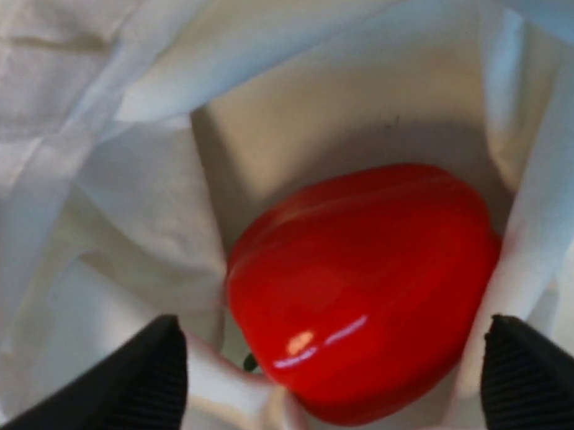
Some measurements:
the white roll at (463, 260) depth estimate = Not in the image.
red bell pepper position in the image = (358, 287)
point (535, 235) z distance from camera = 15 centimeters.
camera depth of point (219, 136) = 20 centimeters.
